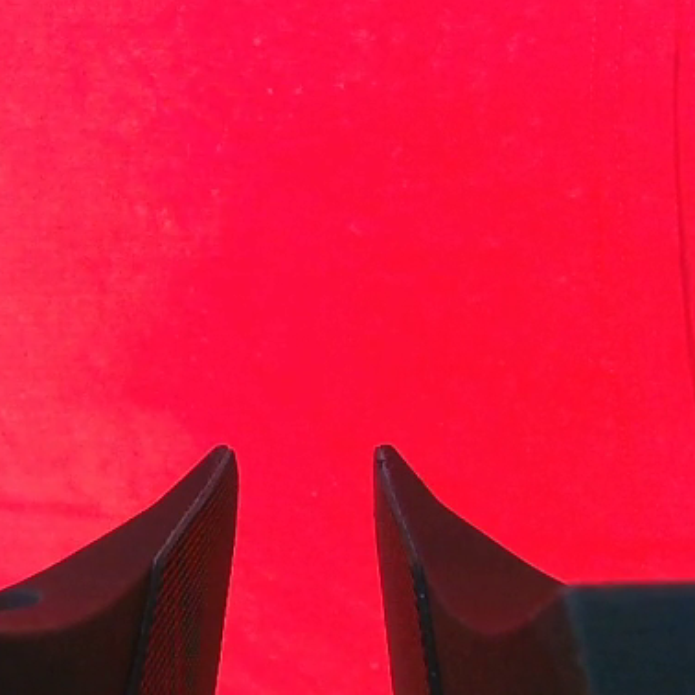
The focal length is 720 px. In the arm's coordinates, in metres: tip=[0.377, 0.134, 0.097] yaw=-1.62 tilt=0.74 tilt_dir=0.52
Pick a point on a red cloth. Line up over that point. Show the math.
Red cloth: at (307, 193)
Where the gripper would land: (428, 367)
Gap right in the image ≈ -0.039 m
Gap up in the image ≈ 0.051 m
Image right, in the arm's axes = (cos(yaw), sin(yaw)) = (cos(-1.62), sin(-1.62)) = (-0.049, -0.999)
Image up, in the arm's axes = (-sin(yaw), cos(yaw)) = (0.999, -0.049)
Move = gap right * image right + gap up * image up = -0.039 * (-0.049, -0.999) + 0.051 * (0.999, -0.049) = (0.053, 0.036) m
Target = tip + move = (0.377, 0.134) + (0.053, 0.036) = (0.430, 0.170) m
Distance to move = sqrt(0.053^2 + 0.036^2) = 0.064 m
Lined up to begin with (within 0.02 m)? 0.064 >= 0.02, so no
